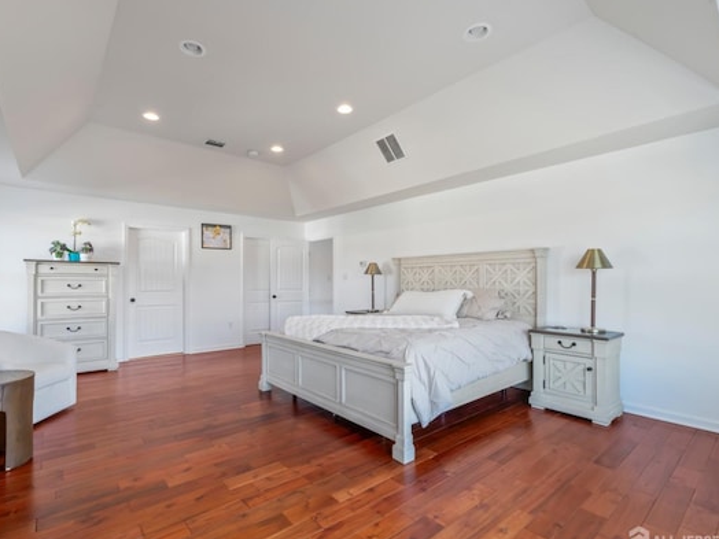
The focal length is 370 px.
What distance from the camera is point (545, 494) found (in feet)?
6.90

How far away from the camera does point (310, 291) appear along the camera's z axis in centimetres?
777

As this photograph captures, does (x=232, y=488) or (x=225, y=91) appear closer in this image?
(x=232, y=488)

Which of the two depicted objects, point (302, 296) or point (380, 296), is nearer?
point (380, 296)

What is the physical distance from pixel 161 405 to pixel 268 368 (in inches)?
41.5

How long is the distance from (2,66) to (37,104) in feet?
2.84

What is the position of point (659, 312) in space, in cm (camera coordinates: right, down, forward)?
(252, 36, 332)

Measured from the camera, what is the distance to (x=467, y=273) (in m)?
4.65

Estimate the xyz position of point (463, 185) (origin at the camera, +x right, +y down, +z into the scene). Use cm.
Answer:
(125, -102, 466)

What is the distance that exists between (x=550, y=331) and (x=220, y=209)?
5.00 metres

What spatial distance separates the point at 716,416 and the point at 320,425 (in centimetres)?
308

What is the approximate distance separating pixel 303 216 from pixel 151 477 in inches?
197

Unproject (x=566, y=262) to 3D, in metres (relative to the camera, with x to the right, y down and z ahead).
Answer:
(2.04, -0.06, 3.85)

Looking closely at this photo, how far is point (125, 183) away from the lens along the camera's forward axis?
4766mm

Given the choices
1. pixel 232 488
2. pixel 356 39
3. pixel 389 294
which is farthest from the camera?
pixel 389 294

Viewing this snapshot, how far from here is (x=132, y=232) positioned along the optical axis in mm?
5353

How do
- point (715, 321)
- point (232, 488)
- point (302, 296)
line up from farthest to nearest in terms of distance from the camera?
1. point (302, 296)
2. point (715, 321)
3. point (232, 488)

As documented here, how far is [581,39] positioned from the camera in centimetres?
266

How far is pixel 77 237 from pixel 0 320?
1.32 metres

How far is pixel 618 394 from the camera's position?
3386 mm

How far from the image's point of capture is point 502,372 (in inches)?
134

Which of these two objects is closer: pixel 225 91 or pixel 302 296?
pixel 225 91

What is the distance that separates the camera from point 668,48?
8.14 feet
